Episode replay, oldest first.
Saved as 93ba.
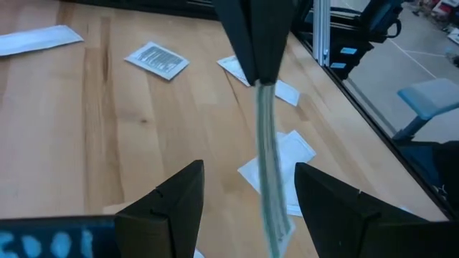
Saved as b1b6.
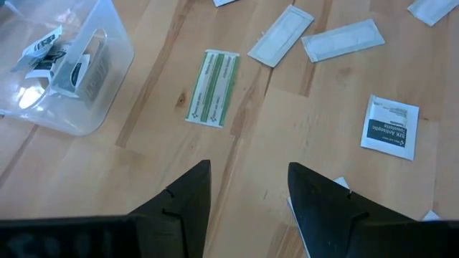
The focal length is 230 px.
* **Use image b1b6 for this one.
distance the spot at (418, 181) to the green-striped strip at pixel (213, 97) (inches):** 8.3
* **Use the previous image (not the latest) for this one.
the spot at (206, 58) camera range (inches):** 11.9
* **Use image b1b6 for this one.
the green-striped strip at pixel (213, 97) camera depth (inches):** 9.7
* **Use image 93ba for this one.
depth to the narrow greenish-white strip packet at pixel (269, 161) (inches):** 3.8
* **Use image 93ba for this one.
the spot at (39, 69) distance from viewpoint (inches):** 8.3
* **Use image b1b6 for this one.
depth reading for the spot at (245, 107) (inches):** 9.6
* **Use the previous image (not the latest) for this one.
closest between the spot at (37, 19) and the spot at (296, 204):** spot at (296, 204)
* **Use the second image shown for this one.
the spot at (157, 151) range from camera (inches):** 9.1
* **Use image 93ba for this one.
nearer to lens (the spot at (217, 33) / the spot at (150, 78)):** spot at (150, 78)
